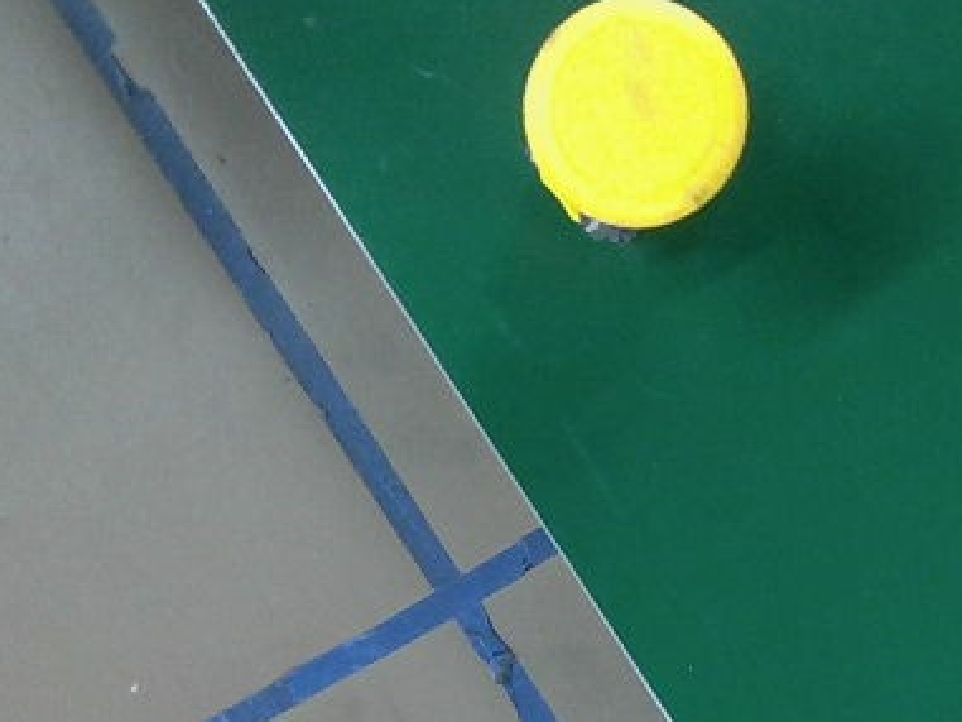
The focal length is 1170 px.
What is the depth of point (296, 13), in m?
0.267
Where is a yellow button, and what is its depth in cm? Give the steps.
Pixel: (632, 89)
Opposite edges: (526, 112), (746, 112)
Size in the image = 746 - 526 = 220 px
Real size ≈ 3.9 cm
Distance from the camera = focal length * real size / size in the image = 1170 * 3.9 / 220 = 20.7 cm
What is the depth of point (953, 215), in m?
0.271
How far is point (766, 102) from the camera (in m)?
0.269
